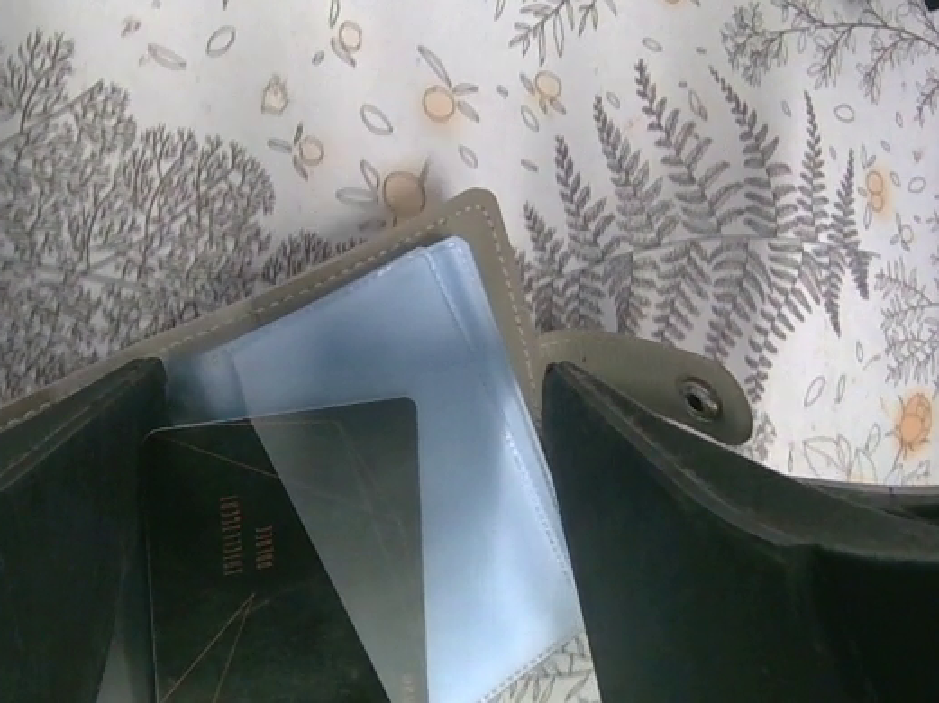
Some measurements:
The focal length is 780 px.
Input: Quick one: lateral offset from the jaws to the dark VIP card at pixel (280, 496)? Measure in cm.
Output: left: 1.4
